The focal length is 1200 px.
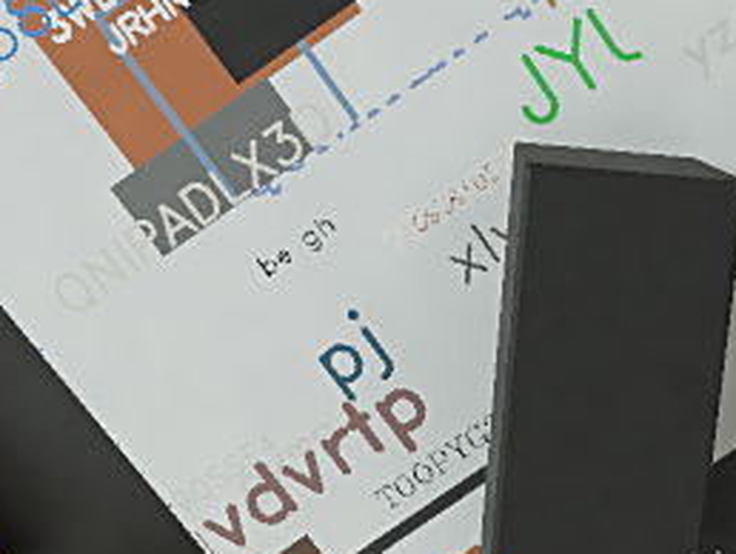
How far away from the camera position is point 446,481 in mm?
193

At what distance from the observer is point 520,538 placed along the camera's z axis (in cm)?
15.4

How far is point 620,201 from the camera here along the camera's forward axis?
145mm

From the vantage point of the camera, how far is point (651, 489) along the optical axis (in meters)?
0.15

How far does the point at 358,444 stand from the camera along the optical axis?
19.3cm
